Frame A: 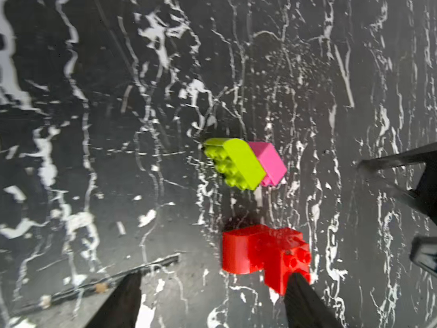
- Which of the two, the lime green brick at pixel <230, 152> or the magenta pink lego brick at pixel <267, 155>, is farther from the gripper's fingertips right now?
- the magenta pink lego brick
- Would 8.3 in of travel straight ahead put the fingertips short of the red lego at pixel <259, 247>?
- nope
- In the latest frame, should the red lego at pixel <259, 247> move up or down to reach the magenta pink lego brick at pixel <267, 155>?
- up
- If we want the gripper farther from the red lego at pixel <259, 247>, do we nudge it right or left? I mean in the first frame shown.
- left
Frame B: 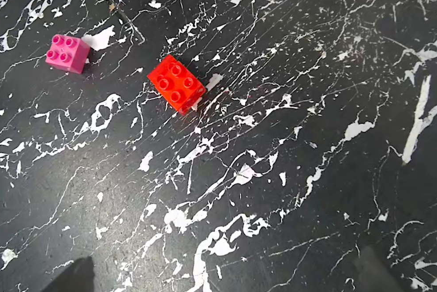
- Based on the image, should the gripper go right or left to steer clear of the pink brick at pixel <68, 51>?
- right
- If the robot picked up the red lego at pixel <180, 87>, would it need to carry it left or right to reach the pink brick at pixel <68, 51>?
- left
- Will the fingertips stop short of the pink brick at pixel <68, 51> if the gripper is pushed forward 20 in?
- nope
